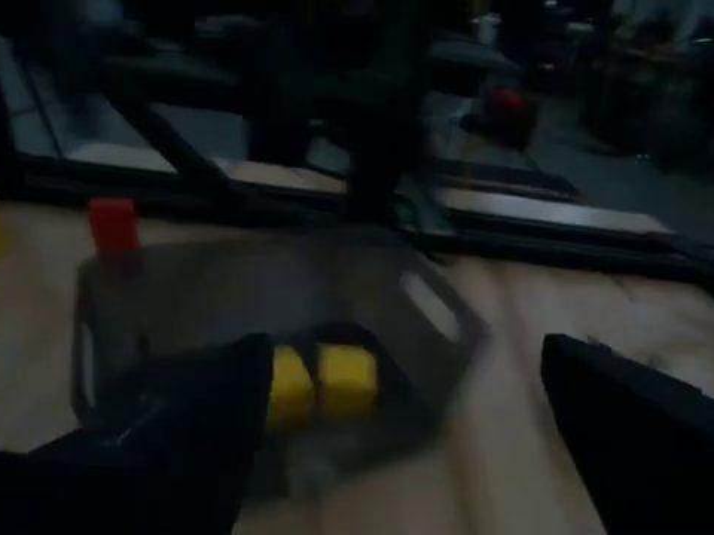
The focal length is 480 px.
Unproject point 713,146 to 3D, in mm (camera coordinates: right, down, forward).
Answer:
(2884, -981, 3814)

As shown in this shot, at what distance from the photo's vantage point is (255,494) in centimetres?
23.1

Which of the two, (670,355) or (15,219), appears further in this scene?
(15,219)

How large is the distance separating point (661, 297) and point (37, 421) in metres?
0.518

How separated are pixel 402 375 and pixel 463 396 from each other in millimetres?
44

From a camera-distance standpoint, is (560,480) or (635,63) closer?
(560,480)

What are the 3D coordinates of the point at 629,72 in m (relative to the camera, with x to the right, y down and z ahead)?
(2.340, -1.676, 4.061)

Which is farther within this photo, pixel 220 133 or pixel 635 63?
pixel 635 63

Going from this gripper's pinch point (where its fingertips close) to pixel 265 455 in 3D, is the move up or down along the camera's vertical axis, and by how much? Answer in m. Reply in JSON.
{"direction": "down", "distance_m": 0.065}

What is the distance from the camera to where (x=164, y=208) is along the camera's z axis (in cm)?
46.6

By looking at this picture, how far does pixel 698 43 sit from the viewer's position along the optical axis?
12.223 ft

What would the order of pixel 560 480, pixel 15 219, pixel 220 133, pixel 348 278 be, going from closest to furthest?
pixel 560 480 → pixel 348 278 → pixel 15 219 → pixel 220 133

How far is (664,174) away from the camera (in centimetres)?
371.7

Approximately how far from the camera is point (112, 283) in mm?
270

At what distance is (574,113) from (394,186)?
15.270 feet

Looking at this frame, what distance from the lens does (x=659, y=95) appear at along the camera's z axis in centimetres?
394.6

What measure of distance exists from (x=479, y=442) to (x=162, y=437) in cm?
26.2

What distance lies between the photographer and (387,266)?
0.332 m

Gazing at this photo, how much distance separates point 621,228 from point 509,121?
10.142 feet

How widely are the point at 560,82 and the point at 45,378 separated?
195.46 inches

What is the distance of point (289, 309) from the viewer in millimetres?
341

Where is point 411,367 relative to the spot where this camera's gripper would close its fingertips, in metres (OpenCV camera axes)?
(0.022, 0.045, 0.198)

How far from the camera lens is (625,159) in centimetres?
394.2

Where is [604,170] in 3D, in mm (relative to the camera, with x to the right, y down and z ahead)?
(1862, -731, 3574)

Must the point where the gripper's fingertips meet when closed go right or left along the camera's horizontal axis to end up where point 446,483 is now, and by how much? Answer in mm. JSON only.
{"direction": "right", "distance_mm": 37}

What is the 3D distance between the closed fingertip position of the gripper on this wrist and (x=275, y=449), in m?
0.134

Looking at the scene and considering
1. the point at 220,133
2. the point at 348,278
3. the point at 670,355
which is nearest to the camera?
the point at 348,278
